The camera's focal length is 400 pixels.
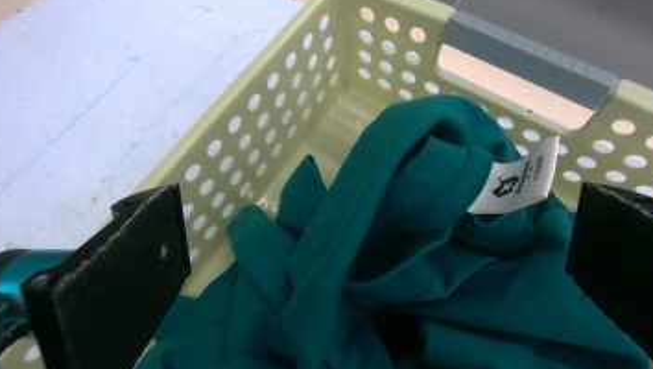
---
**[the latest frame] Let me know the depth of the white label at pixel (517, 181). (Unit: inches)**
5.4

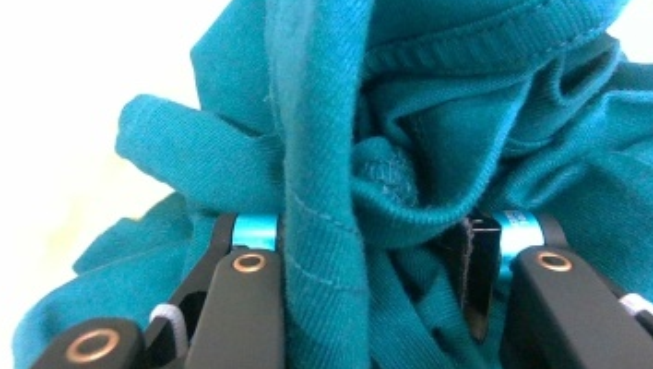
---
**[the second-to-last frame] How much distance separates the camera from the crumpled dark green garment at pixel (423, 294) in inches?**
6.1

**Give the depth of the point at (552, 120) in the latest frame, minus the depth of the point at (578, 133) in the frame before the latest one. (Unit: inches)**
-4.4

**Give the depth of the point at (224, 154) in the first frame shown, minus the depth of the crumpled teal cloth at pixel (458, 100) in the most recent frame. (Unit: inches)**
4.7

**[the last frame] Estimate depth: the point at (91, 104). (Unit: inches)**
6.6

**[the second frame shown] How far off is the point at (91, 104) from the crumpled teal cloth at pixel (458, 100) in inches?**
6.1

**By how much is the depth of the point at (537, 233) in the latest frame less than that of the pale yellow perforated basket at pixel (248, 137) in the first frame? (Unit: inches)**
5.0

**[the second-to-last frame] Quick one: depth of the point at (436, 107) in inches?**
6.1

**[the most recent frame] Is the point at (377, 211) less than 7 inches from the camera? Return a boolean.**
true

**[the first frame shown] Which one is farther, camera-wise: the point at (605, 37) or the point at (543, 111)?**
point at (605, 37)

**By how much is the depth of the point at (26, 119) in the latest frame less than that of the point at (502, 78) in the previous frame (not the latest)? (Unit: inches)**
4.0

